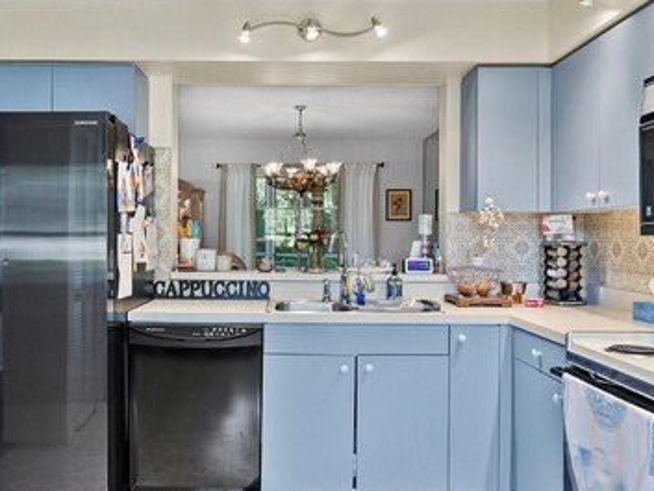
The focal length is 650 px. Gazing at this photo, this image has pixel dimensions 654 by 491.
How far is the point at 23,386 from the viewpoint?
267cm

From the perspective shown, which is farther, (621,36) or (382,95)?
(382,95)

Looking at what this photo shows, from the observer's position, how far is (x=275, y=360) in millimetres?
2989

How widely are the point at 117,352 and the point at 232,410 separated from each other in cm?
58

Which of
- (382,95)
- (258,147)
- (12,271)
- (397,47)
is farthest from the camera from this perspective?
(258,147)

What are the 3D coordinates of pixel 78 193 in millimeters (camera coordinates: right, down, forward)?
(-1036, -216, 2631)

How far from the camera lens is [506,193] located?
343 centimetres

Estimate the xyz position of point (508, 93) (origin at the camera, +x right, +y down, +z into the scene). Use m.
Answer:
(0.93, -0.79, 3.42)

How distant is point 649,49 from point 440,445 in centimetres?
186

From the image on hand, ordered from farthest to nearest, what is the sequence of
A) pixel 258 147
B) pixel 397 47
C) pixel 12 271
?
pixel 258 147
pixel 397 47
pixel 12 271

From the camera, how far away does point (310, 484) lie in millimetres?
3012

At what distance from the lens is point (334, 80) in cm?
370

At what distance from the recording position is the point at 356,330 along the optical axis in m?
3.00

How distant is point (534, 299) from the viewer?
347 centimetres

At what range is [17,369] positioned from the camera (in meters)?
2.67

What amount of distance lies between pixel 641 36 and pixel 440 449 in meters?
1.92

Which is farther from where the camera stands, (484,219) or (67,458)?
(484,219)

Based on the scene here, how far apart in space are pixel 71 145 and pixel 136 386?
1.12 meters

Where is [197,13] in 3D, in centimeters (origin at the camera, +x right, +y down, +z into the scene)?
(-67, -118, 324)

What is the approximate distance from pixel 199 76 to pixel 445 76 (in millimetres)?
1386

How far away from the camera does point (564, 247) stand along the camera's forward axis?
11.4 feet

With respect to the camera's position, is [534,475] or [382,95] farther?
[382,95]

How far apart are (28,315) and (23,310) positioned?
1.3 inches
